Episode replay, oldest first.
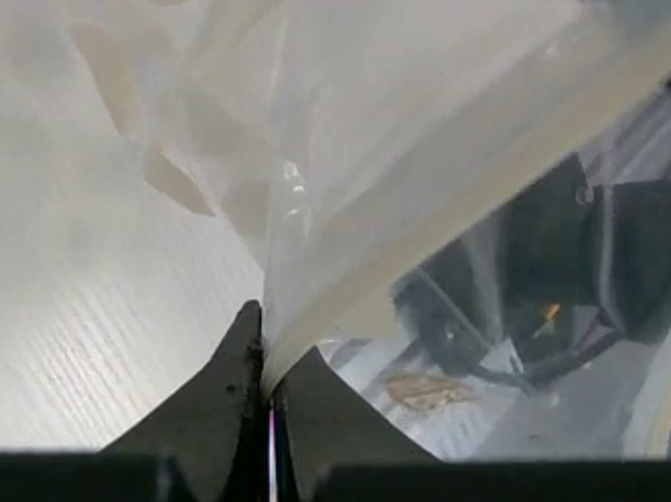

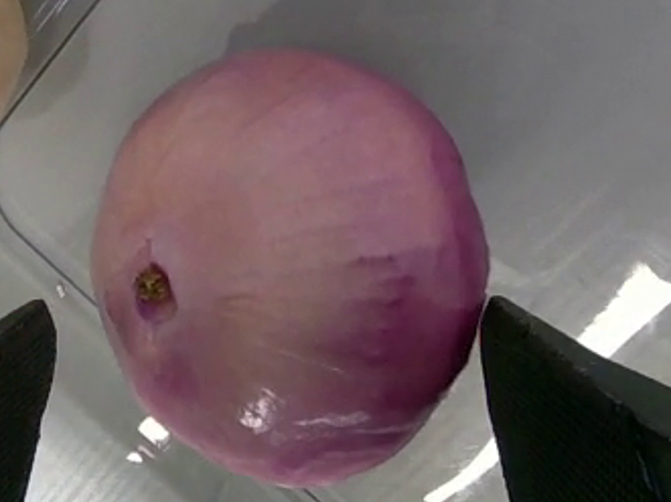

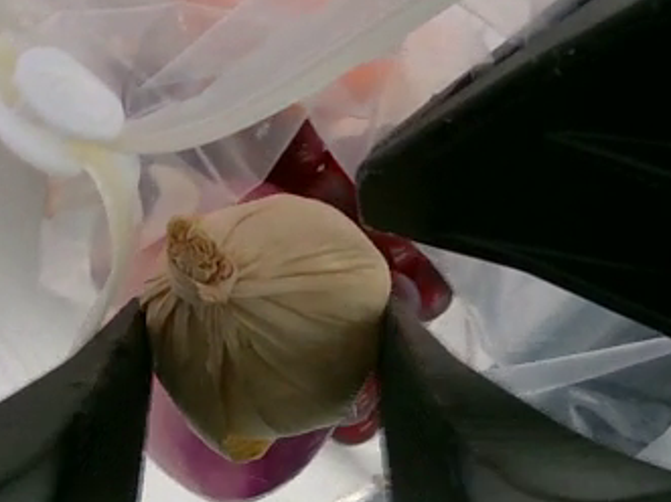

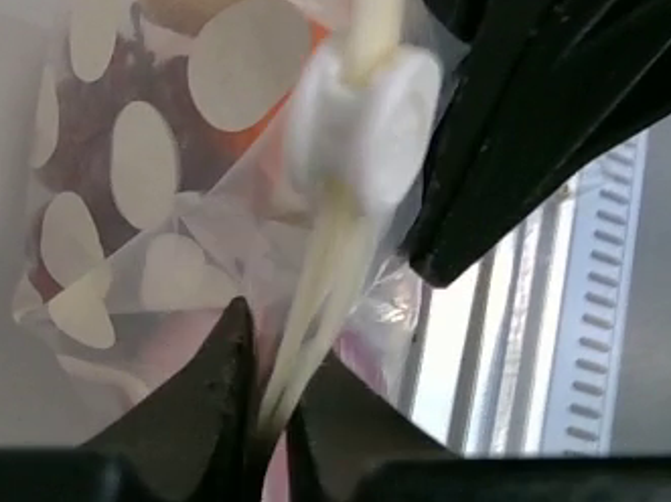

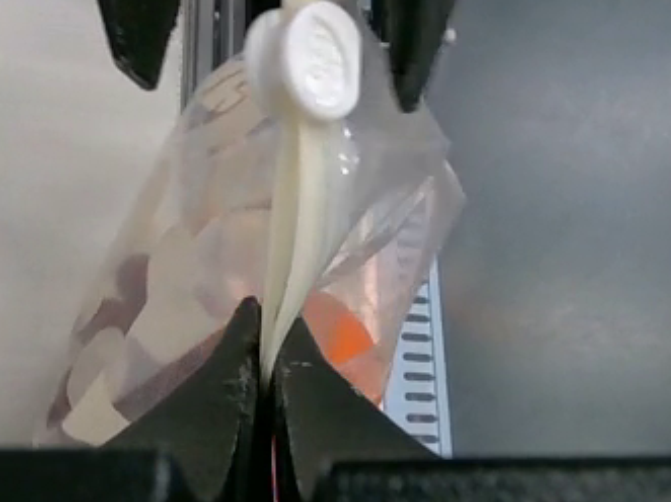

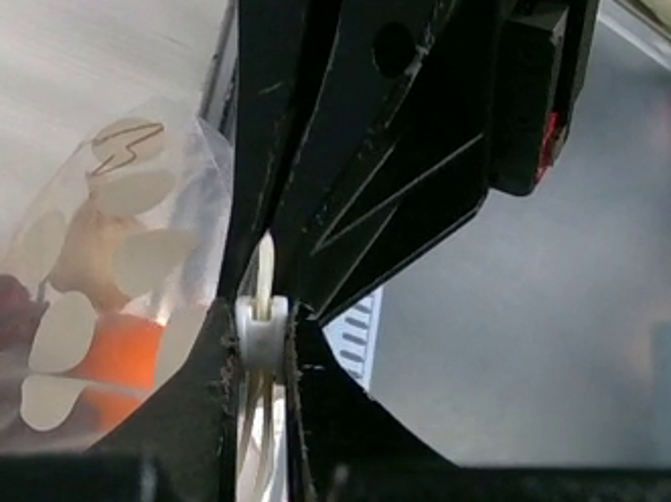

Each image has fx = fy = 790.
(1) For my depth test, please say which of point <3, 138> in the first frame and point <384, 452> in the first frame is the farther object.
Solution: point <3, 138> in the first frame
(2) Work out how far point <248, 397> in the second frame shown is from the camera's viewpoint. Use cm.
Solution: 12.3 centimeters
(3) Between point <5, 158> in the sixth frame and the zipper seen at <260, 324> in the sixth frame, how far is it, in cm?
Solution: 32.5 centimeters
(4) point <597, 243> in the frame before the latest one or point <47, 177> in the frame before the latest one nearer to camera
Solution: point <47, 177> in the frame before the latest one
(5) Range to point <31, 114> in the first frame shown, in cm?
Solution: 31.5 centimeters
